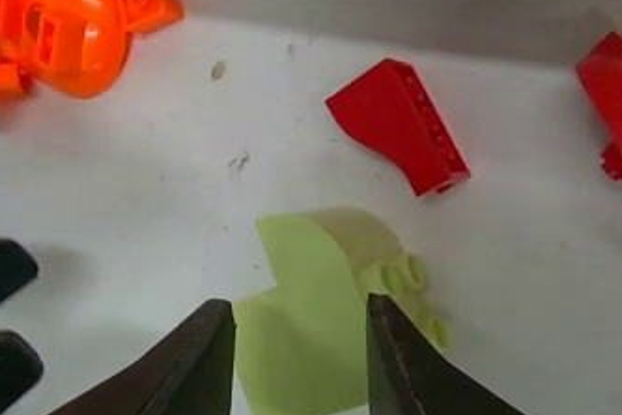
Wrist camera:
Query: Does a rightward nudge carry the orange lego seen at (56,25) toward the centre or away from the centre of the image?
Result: Toward the centre.
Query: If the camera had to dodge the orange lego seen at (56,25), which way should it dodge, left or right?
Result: Right.
